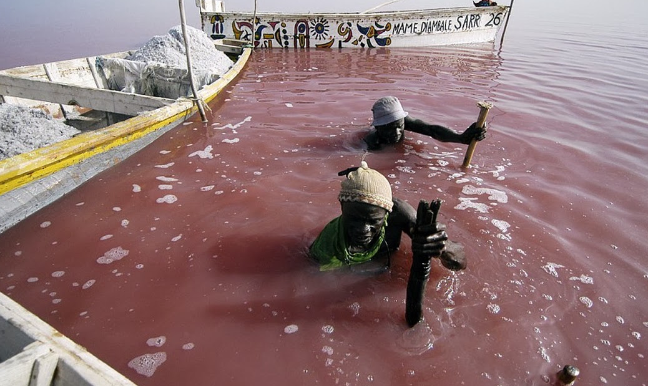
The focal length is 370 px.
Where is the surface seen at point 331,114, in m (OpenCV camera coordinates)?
(0.13, -1.36, 6.33)

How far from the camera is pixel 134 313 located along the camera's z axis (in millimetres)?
2528

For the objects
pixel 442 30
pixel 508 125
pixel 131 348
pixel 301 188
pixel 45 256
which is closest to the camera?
pixel 131 348

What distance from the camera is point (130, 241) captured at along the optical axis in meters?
3.23

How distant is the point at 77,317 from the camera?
2.48 meters

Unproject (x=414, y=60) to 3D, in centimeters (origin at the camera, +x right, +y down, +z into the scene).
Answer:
(264, -385, 1059)

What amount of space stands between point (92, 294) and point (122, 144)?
2.08 meters

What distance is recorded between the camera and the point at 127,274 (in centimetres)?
287

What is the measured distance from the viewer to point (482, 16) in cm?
1235

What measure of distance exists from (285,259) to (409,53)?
401 inches

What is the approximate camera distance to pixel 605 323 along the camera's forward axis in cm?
244

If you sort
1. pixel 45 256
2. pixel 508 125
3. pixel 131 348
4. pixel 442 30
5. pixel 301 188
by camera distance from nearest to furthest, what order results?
pixel 131 348 < pixel 45 256 < pixel 301 188 < pixel 508 125 < pixel 442 30

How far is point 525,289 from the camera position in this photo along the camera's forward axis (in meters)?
2.70

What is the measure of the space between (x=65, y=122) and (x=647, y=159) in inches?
333

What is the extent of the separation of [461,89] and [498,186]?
4476 mm

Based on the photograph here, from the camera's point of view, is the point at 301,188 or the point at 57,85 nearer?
the point at 301,188

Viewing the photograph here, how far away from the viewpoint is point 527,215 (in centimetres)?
359

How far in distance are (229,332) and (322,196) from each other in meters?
1.85

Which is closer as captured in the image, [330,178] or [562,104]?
[330,178]

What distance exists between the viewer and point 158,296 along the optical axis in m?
2.67

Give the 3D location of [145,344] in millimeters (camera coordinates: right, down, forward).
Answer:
(-1119, 955, 2314)

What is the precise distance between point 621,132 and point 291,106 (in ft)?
17.5

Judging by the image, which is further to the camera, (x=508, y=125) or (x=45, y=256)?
(x=508, y=125)
